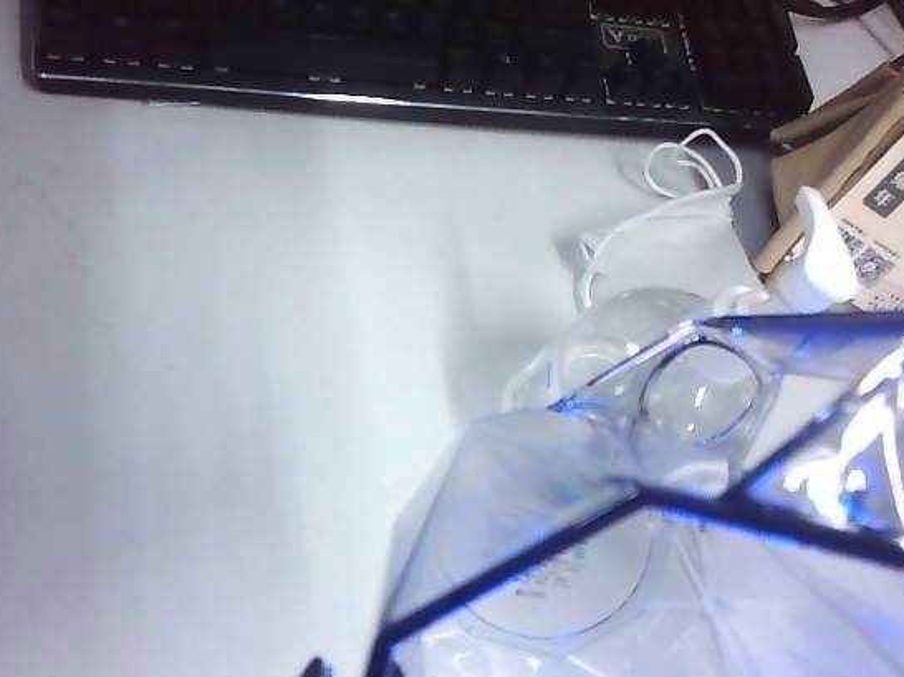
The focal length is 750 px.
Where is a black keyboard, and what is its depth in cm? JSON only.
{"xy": [572, 52], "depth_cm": 42.3}
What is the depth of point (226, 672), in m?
0.288
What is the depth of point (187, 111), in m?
0.377
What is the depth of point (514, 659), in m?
0.299
